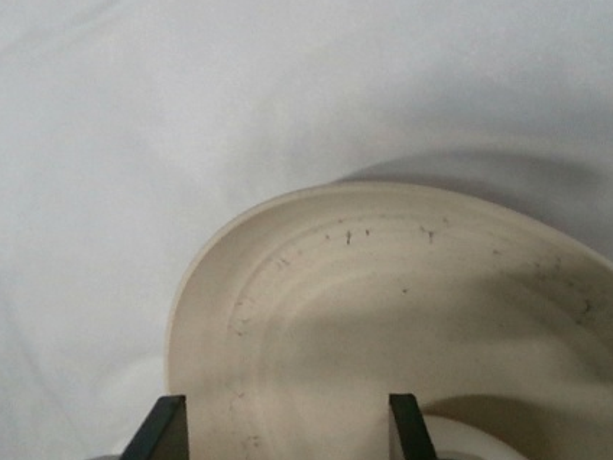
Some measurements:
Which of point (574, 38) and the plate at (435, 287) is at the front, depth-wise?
Point (574, 38).

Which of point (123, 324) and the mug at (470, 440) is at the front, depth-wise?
The mug at (470, 440).

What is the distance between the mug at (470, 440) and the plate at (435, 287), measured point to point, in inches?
2.2 in.

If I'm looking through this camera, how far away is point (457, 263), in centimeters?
18.8 cm.

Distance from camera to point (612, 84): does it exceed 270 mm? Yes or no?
No.

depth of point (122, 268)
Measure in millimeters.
302 mm.

